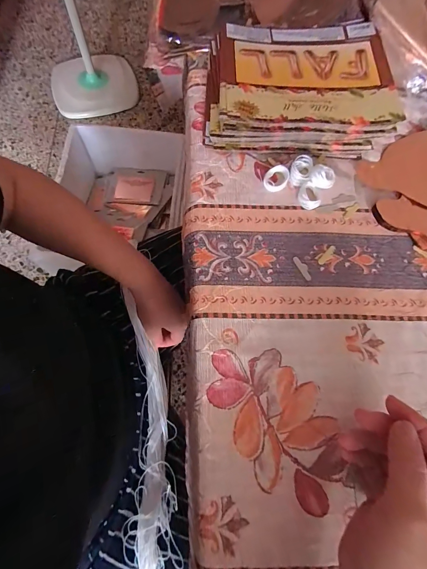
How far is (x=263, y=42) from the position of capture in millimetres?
339

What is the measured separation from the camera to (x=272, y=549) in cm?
23.5

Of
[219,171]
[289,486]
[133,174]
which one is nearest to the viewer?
[289,486]

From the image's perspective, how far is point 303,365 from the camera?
0.903 ft

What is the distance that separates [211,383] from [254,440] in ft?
0.188

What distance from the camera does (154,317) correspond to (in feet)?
1.264

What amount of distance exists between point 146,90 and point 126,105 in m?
0.126

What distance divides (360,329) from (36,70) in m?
1.643

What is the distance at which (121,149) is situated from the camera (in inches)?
34.79

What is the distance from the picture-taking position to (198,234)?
30.6 cm

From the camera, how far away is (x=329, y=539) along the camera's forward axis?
239 millimetres

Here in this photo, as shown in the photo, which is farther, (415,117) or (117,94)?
(117,94)

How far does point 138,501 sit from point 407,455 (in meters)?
0.332

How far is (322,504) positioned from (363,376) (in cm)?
10.9

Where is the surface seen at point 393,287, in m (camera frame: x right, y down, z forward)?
(0.187, 0.002, 0.306)

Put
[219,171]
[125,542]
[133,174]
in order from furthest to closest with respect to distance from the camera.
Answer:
[133,174], [125,542], [219,171]

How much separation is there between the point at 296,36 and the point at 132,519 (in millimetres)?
641

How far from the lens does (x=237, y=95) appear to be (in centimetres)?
30.9

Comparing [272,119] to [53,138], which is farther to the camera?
[53,138]

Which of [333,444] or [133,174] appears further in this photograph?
[133,174]

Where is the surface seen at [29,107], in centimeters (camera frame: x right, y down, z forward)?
(-78.3, -75.4, 114.0)

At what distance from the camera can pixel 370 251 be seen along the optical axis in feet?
1.035

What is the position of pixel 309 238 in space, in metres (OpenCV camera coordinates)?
(0.105, -0.052, 0.315)
